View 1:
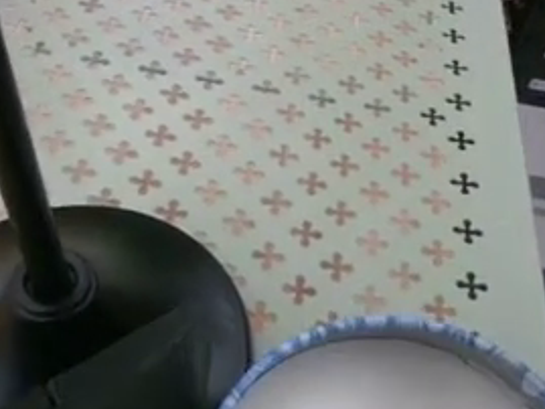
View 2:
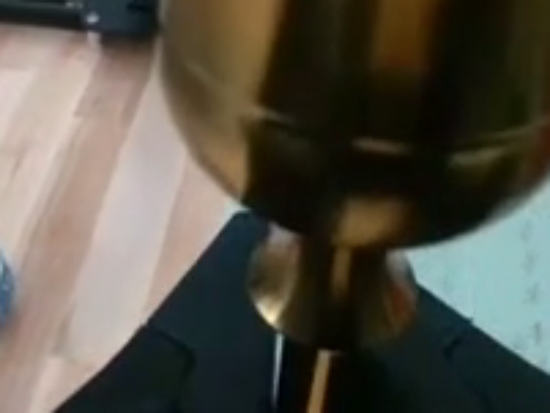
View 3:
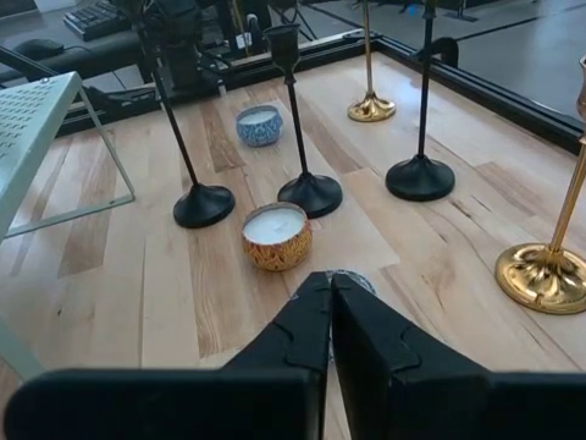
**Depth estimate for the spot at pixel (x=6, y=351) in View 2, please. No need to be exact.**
The spot at pixel (x=6, y=351) in View 2 lies at roughly 0.51 m from the camera.

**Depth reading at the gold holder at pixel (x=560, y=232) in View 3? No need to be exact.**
The distance from the camera to the gold holder at pixel (x=560, y=232) in View 3 is 0.26 m.

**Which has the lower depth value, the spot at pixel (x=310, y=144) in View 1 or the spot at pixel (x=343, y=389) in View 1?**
Between the spot at pixel (x=310, y=144) in View 1 and the spot at pixel (x=343, y=389) in View 1, the one more in the foreground is the spot at pixel (x=343, y=389) in View 1.

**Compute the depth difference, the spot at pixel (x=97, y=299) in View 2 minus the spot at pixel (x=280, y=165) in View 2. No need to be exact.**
Relative to the spot at pixel (x=280, y=165) in View 2, the spot at pixel (x=97, y=299) in View 2 is further back by 0.48 m.

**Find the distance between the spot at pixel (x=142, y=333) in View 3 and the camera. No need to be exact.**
The camera sees the spot at pixel (x=142, y=333) in View 3 at a depth of 0.31 m.

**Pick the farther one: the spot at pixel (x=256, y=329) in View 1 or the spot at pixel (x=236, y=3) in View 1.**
Between the spot at pixel (x=256, y=329) in View 1 and the spot at pixel (x=236, y=3) in View 1, the object deeper in the scene is the spot at pixel (x=236, y=3) in View 1.

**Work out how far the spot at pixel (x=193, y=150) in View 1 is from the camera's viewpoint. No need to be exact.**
The distance between the lens and the spot at pixel (x=193, y=150) in View 1 is 0.19 m.

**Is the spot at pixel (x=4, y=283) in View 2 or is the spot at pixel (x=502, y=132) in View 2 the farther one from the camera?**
From the camera's viewpoint, the farther of the spot at pixel (x=4, y=283) in View 2 and the spot at pixel (x=502, y=132) in View 2 is the spot at pixel (x=4, y=283) in View 2.

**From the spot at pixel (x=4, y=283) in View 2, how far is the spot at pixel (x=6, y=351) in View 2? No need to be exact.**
The distance of the spot at pixel (x=4, y=283) in View 2 from the spot at pixel (x=6, y=351) in View 2 is about 0.04 m.

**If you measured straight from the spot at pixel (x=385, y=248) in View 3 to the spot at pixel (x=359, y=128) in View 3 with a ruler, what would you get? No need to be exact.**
The distance separating the spot at pixel (x=385, y=248) in View 3 and the spot at pixel (x=359, y=128) in View 3 is roughly 0.23 m.

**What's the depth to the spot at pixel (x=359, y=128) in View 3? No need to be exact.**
The spot at pixel (x=359, y=128) in View 3 lies at roughly 0.52 m from the camera.

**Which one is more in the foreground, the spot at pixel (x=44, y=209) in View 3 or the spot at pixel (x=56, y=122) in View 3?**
The spot at pixel (x=44, y=209) in View 3 and the spot at pixel (x=56, y=122) in View 3 differ in depth, and the closer of them is the spot at pixel (x=56, y=122) in View 3.

